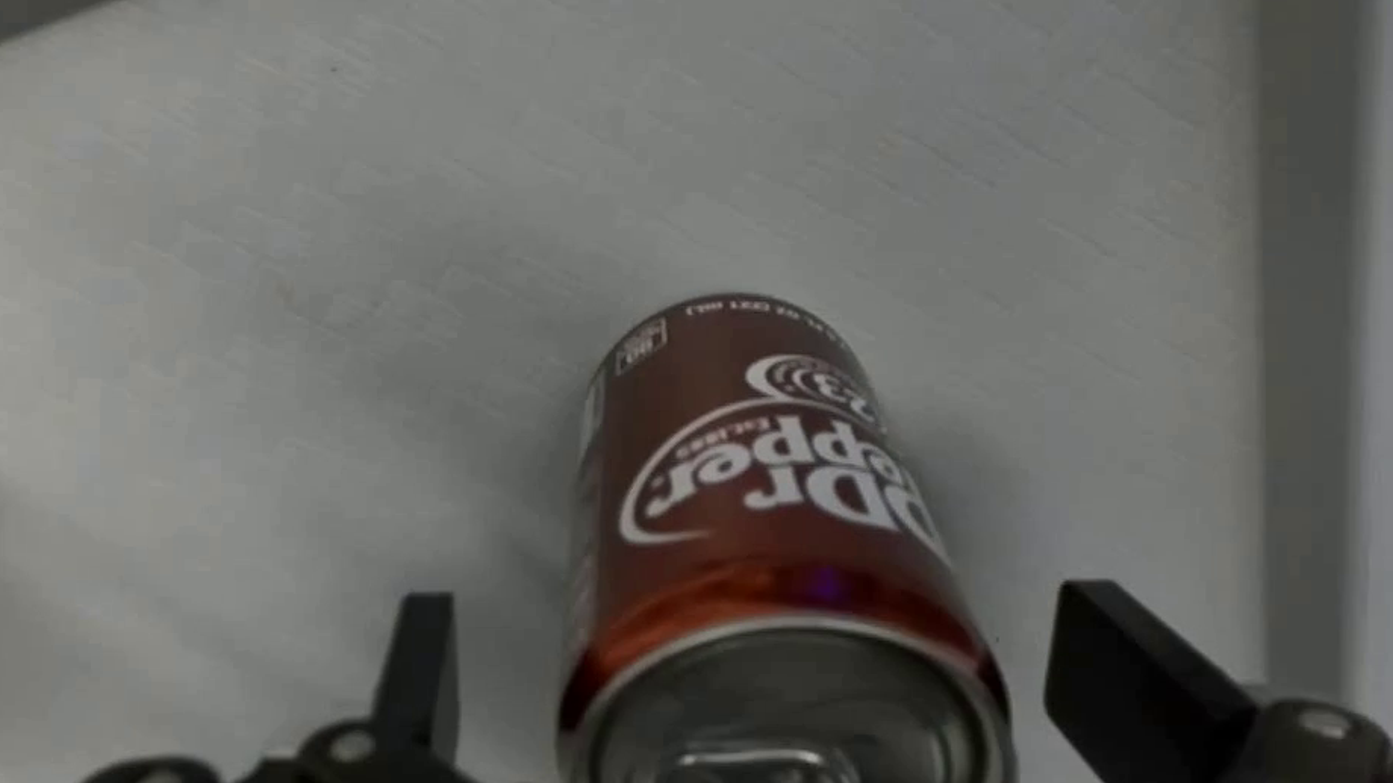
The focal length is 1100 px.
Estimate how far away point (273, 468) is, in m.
0.236
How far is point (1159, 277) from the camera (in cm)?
20.4
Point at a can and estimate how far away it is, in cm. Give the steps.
Position in the image: (782, 726)
Edges: (570, 601), (952, 575)
Apparent span = √((952 − 570)² + (601 − 575)²) = 383 px
True span ≈ 4.8 cm
Distance = focal length × true span ÷ apparent span = 1100 × 4.8 ÷ 383 = 13.8 cm
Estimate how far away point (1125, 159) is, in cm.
19.4
